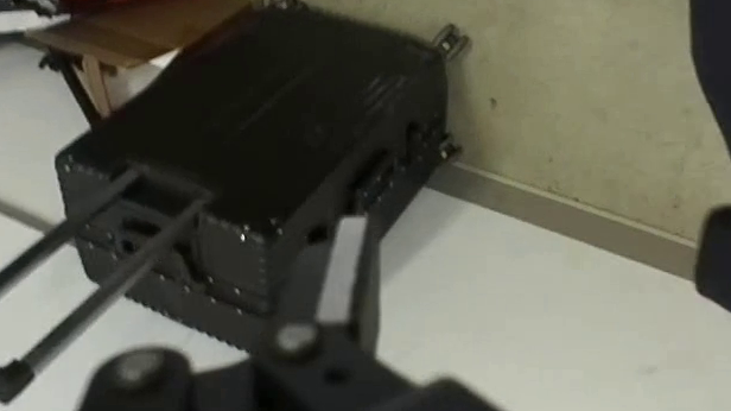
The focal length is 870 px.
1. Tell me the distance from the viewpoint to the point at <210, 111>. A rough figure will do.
1.4 metres
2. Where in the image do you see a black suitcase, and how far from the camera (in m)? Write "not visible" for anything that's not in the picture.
<283, 117>, 1.4 metres
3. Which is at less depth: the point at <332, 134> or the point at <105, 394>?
The point at <105, 394>
